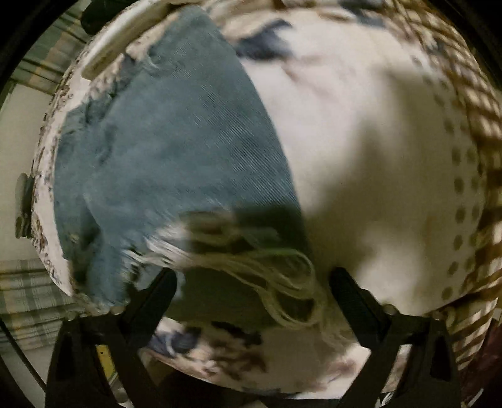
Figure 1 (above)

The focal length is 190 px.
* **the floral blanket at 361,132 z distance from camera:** 0.088m
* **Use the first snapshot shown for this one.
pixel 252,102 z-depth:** 0.107m
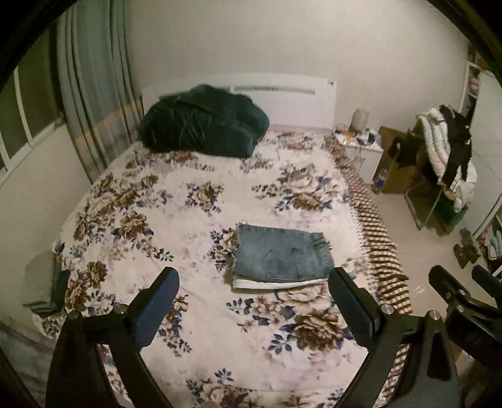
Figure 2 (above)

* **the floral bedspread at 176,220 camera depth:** 0.780m
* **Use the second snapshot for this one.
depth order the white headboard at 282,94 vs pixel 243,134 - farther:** The white headboard at 282,94
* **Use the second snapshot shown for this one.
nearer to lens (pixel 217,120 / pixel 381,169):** Pixel 217,120
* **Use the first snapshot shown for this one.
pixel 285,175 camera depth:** 0.103m
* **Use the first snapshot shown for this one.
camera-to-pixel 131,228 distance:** 0.151m
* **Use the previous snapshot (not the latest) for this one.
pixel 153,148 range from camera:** 0.134m
